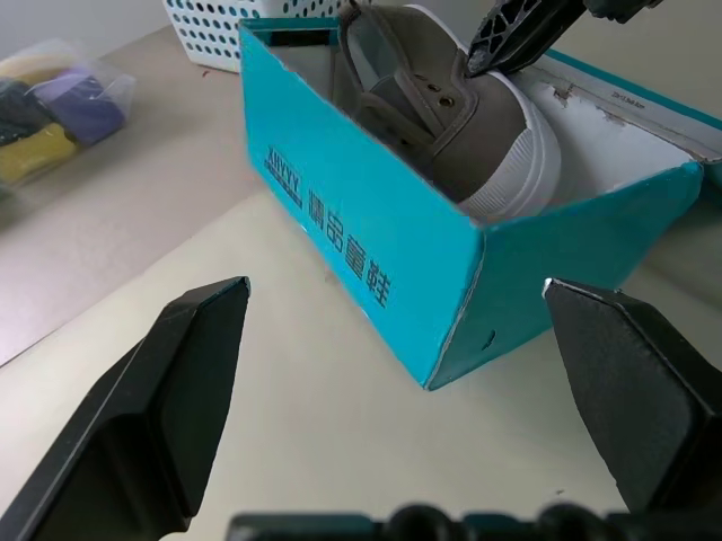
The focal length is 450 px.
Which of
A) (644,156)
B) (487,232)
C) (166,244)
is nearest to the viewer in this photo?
(487,232)

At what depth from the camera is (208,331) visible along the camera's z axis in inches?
3.04

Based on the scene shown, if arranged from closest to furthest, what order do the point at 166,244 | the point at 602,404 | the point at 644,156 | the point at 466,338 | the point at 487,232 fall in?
the point at 602,404 → the point at 487,232 → the point at 466,338 → the point at 644,156 → the point at 166,244

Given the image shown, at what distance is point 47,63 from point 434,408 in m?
0.442

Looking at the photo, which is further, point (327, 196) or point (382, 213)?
point (327, 196)

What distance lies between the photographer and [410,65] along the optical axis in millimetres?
261

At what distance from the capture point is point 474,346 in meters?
0.186

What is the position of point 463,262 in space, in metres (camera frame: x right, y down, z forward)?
(0.033, -0.003, 0.146)

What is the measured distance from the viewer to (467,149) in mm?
237

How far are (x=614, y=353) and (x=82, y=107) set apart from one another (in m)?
0.470

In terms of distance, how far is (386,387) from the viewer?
229 mm

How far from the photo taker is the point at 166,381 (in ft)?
0.207

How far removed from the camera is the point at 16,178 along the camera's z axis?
395 mm

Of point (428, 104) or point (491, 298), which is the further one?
point (428, 104)

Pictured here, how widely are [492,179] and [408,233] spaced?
0.076 metres

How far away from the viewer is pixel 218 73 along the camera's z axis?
0.494 meters

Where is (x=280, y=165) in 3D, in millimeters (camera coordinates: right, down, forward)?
(-48, -63, 263)

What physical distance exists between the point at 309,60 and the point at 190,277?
0.521 feet

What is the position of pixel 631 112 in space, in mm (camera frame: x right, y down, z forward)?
(138, -82, 226)

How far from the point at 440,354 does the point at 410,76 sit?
168 mm

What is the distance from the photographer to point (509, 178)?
0.715 feet
